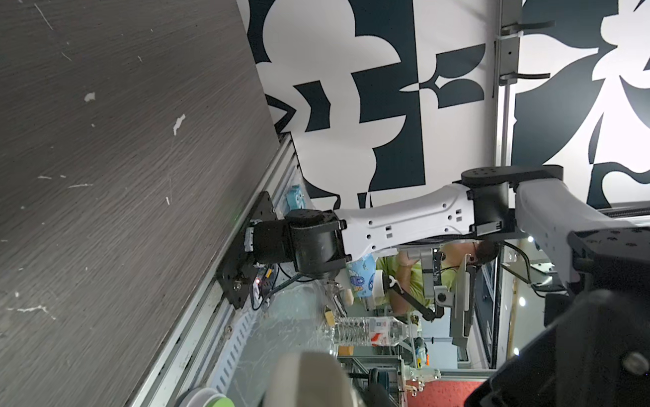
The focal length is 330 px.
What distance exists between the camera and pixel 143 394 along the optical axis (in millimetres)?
299

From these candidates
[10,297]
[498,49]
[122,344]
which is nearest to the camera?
[10,297]

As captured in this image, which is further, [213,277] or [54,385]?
[213,277]

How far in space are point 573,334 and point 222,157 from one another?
44.1 cm

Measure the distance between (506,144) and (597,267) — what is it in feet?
1.587

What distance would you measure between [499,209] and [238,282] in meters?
0.368

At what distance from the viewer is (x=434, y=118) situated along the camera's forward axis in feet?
2.276

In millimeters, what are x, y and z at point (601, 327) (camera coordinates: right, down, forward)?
(100, 42, 120)

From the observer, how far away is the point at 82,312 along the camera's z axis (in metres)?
0.253

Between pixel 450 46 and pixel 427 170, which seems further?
pixel 427 170

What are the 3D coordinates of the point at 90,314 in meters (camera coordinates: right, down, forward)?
(-0.186, 0.083, 0.260)

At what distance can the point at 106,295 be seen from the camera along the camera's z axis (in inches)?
10.82

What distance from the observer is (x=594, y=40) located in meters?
0.585

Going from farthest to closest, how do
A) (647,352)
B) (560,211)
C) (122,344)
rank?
1. (560,211)
2. (122,344)
3. (647,352)

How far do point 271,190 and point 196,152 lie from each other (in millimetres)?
223

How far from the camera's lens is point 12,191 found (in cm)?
21.9

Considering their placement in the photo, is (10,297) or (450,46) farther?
(450,46)

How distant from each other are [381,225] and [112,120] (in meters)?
0.335

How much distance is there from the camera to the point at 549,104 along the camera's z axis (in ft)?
2.114

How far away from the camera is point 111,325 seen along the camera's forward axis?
0.907ft

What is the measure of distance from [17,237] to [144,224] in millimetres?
109

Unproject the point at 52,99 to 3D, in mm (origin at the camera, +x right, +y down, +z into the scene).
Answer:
(-206, -73, 252)

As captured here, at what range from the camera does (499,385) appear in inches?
6.52
